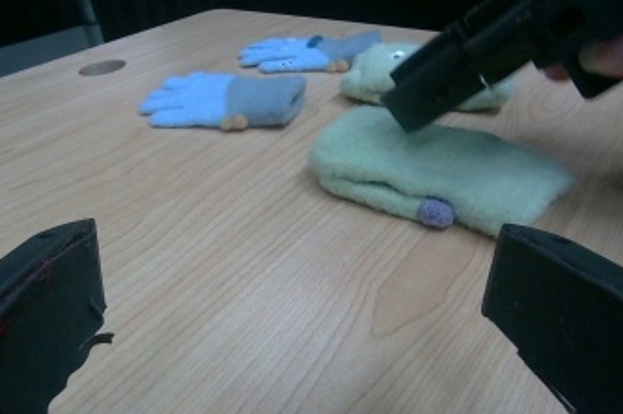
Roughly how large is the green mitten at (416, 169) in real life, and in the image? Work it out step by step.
Physical size ≈ 10.6 cm
Endpoints: (316, 145), (549, 201)
Apparent size = √((549 − 316)² + (201 − 145)²) = 240 px
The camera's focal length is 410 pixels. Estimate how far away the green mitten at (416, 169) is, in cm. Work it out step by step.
Depth = focal length × physical size ÷ apparent size = 410 × 10.6 ÷ 240 = 18.1 cm
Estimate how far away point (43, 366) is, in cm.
7.2
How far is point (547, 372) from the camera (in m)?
0.07
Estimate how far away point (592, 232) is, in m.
0.18
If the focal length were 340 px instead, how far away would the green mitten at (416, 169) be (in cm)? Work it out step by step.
Depth = focal length × physical size ÷ apparent size = 340 × 10.6 ÷ 240 = 15.0 cm
